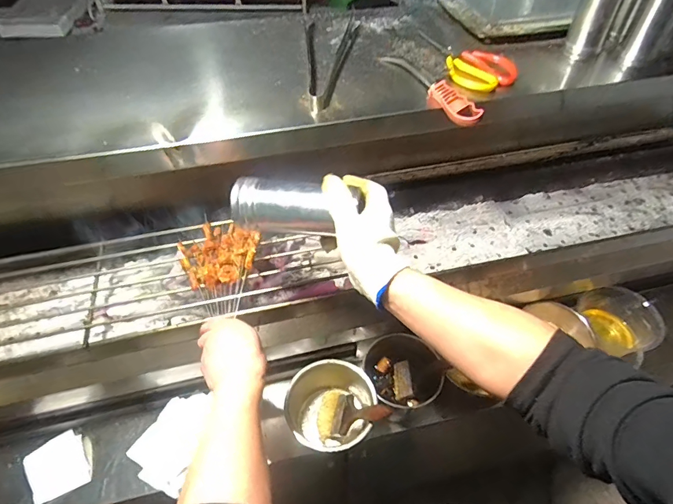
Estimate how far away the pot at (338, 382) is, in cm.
66.9
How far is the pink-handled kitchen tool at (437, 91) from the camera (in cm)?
62.1
